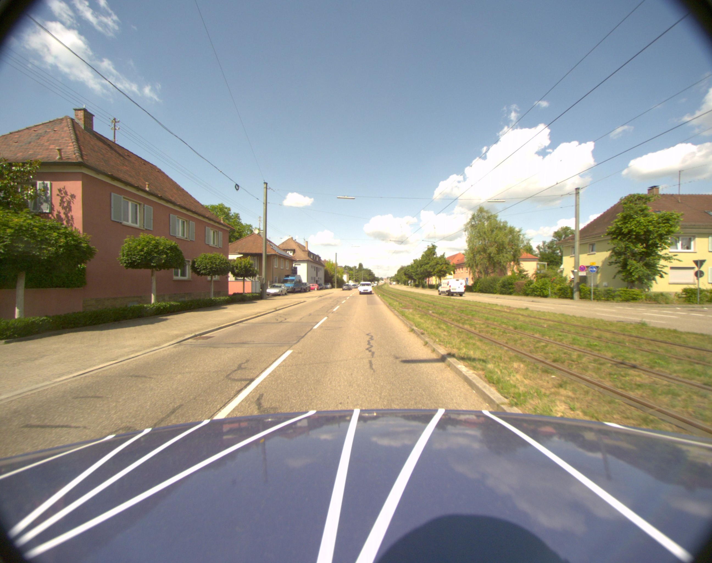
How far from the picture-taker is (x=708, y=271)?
2212 cm

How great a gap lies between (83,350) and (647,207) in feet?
131

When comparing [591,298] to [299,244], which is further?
[299,244]

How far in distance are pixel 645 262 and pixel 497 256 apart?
20832 millimetres

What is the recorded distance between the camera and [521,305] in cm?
1693

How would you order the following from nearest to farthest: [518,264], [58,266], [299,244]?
[58,266]
[518,264]
[299,244]

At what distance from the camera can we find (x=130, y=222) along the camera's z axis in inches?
540

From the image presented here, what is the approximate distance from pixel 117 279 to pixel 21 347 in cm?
738

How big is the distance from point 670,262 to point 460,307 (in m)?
22.8

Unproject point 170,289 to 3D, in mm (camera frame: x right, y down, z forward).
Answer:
(-12310, 330, 16506)

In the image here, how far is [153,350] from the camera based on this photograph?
6.62 meters

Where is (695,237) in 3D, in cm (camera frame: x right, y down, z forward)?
(2989, -415, 2212)

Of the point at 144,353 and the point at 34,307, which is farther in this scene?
the point at 34,307

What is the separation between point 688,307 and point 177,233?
3354cm

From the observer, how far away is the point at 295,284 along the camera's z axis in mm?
36235

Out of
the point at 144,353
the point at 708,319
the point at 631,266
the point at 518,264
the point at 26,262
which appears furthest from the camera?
the point at 518,264

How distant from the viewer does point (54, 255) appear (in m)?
7.18

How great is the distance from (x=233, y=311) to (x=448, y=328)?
11.8m

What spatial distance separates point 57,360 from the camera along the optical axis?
569cm

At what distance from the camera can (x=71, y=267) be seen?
782 cm

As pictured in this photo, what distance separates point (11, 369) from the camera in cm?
509

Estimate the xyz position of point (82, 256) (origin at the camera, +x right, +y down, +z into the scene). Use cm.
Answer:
(-891, -90, 809)

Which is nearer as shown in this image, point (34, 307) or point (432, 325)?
point (432, 325)
